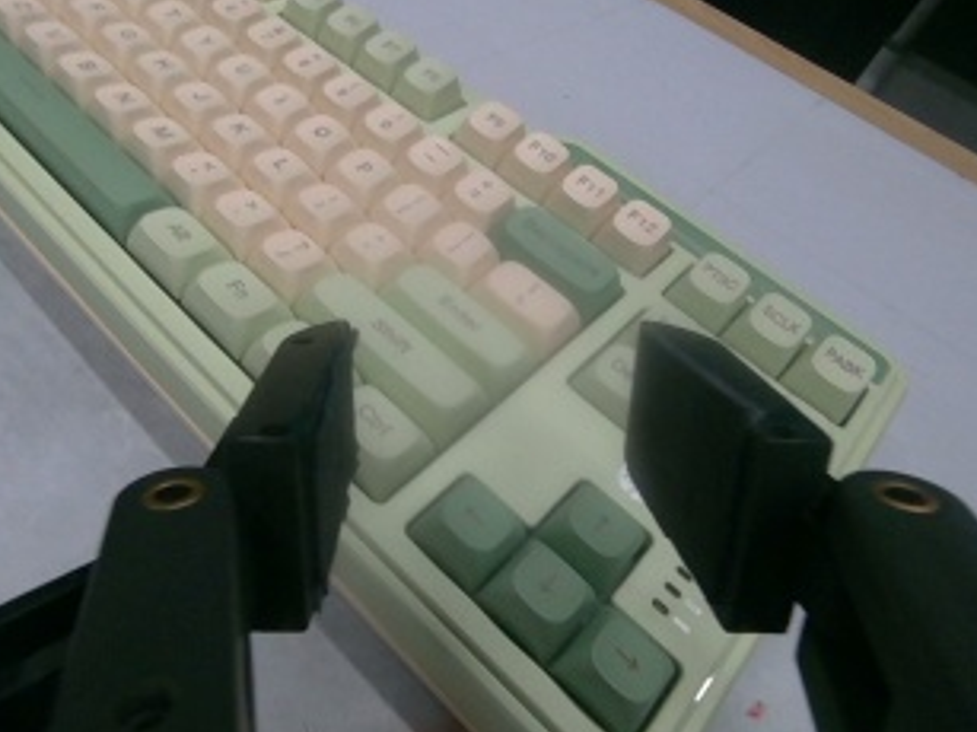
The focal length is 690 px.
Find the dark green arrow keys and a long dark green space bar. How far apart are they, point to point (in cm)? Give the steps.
Dark green arrow keys: at (545, 587), depth ≈ 13.2 cm
Long dark green space bar: at (27, 103), depth ≈ 18.8 cm
Difference in the image plane ≈ 17.5 cm
Depth difference = 18.8 - 13.2 = 5.6 cm
Total distance = √(difference in the image plane² + depth difference²) = √(17.5² + 5.6²) = 18.4 cm
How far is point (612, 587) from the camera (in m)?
0.14
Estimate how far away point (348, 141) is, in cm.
20.4
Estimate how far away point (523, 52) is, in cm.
33.4
